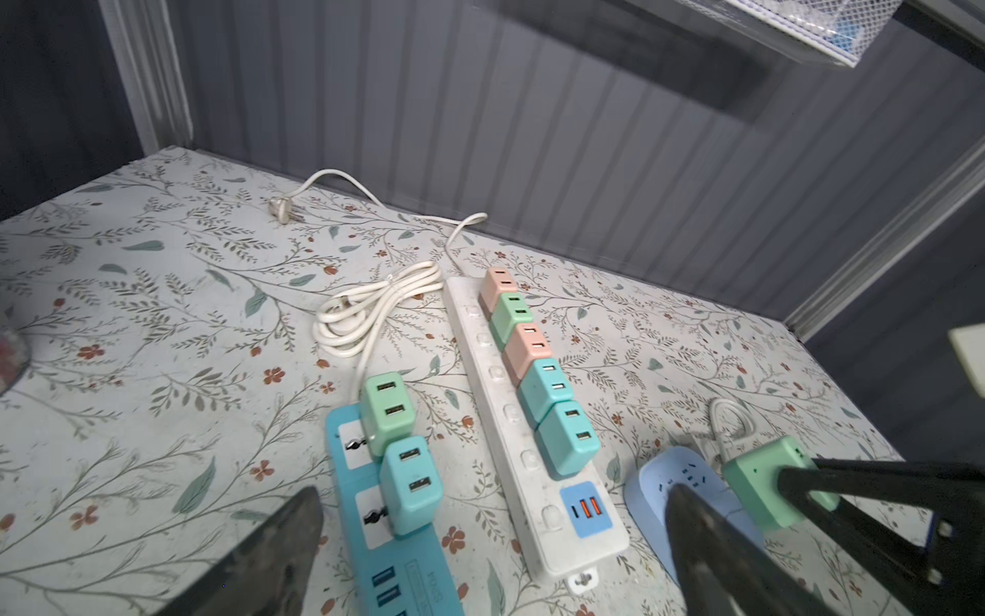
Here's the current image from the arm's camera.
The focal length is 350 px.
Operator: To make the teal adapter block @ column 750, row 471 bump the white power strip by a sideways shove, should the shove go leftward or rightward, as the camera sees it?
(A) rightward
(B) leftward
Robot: (B)
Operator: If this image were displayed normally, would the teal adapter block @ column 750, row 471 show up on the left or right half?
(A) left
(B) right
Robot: (B)
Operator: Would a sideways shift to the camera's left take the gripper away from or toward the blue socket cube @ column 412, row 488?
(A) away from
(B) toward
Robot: (B)
